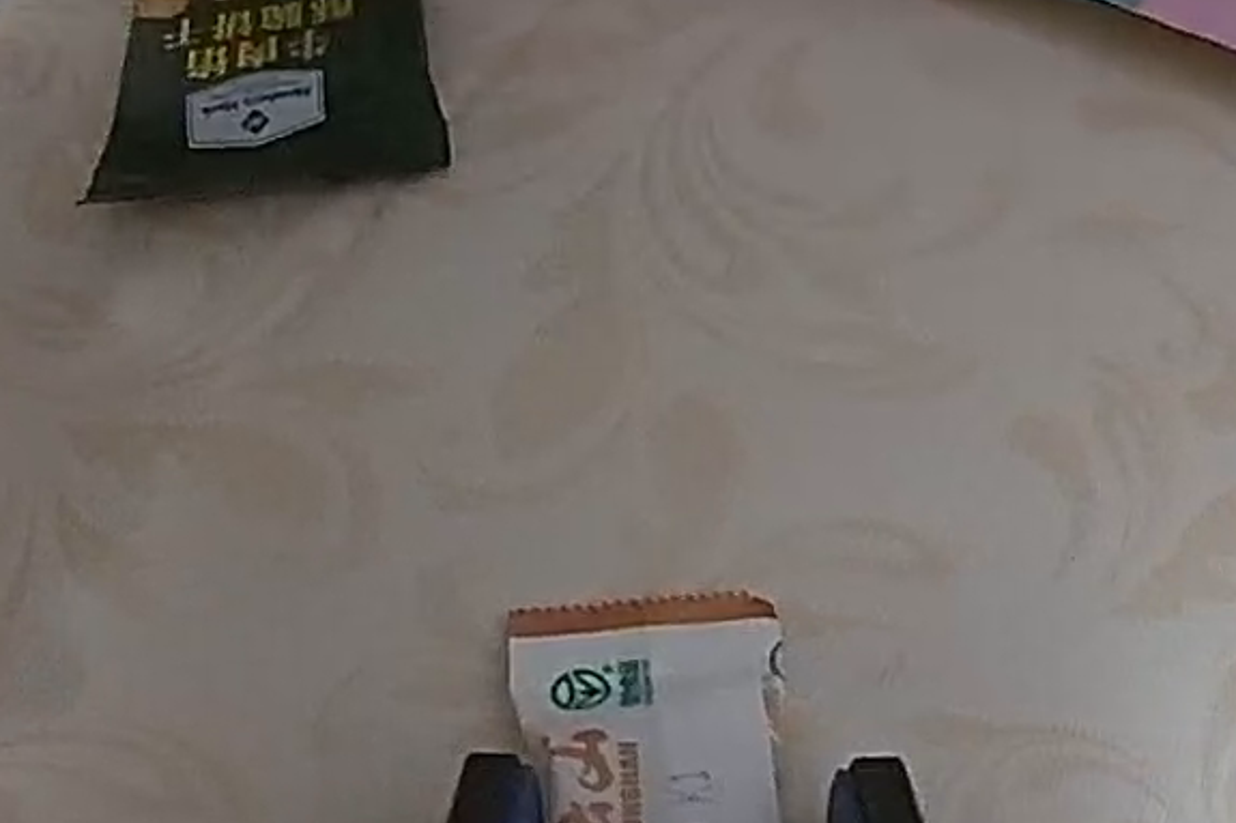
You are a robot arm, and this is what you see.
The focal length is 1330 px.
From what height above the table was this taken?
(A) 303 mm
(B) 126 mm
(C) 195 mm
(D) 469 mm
(B) 126 mm
